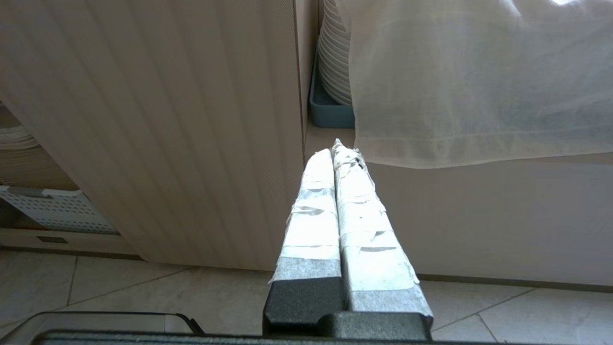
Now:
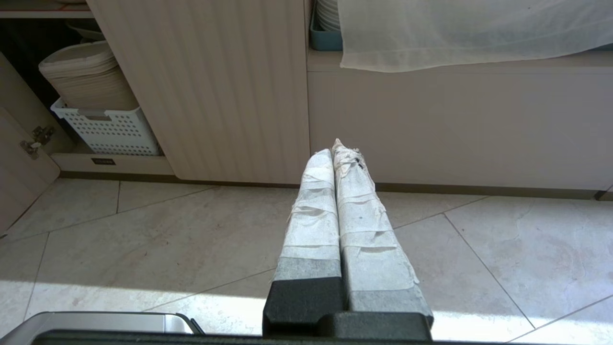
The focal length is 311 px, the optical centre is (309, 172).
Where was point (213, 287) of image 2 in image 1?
out of view
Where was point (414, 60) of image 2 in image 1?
[457, 152]
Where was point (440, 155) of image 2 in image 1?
[478, 250]
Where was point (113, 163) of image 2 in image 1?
[64, 241]
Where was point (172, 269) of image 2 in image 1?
out of view
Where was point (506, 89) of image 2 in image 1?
[583, 187]
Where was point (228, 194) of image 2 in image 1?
[207, 279]
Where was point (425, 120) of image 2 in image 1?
[465, 216]
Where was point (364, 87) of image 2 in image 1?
[384, 181]
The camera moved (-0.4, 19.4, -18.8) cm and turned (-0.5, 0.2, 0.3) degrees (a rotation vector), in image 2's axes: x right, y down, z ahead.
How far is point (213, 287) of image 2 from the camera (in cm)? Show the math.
Match in image 1: out of view, so can't triangulate
Depth by eye ~ 75.3 cm
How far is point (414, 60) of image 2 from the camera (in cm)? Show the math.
Match in image 1: (457, 152)
Lens distortion: small
Corrected for the turn = (457, 152) rotated by (0.5, -0.2, -0.3) degrees = (456, 149)
Parallax in y = 149 - 60 = 89 px
Pixels from centre = 149 - 172 = -23 px
Depth = (focal length * move down - pixels from centre * move ahead) / parallax = (311 * 19.4 - (-23) * (-18.8)) / 89 = (6033.4 - 432.4) / 89 = 5601 / 89 = 62.9 cm
